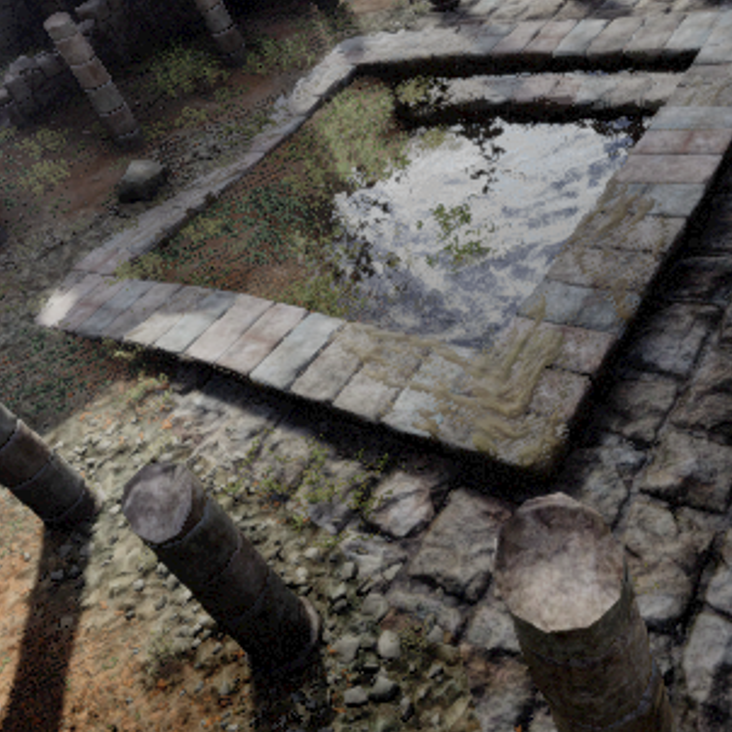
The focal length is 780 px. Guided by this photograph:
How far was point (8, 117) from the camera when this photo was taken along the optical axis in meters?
17.2

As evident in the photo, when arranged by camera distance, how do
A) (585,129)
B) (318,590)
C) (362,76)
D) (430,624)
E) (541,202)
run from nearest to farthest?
(430,624) < (318,590) < (541,202) < (585,129) < (362,76)

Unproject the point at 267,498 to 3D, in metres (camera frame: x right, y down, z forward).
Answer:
(-0.99, 1.37, 8.45)

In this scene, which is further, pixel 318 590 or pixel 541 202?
pixel 541 202

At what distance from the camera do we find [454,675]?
20.7 feet

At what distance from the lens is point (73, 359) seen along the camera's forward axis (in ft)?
38.8

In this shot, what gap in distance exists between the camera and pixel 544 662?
9.76 ft

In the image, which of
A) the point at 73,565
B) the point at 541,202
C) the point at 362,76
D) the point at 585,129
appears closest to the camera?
the point at 73,565

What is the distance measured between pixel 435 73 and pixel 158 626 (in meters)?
11.7

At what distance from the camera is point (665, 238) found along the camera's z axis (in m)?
8.50

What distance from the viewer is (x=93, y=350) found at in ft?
39.0

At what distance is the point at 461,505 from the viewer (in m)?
7.45

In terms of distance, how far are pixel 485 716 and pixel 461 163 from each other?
9.15 meters

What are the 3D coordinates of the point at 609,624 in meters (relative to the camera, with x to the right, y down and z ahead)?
(0.89, 0.93, 2.78)

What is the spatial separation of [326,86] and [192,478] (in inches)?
479

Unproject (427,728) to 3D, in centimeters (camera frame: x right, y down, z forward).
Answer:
(51, 276, 608)

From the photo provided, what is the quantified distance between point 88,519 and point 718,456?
264 inches

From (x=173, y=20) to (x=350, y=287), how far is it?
1214 centimetres

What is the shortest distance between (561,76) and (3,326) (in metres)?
10.4

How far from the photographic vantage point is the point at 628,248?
8.69 meters

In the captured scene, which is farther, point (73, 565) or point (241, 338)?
point (241, 338)

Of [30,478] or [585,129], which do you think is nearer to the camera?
[30,478]

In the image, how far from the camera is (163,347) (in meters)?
10.7
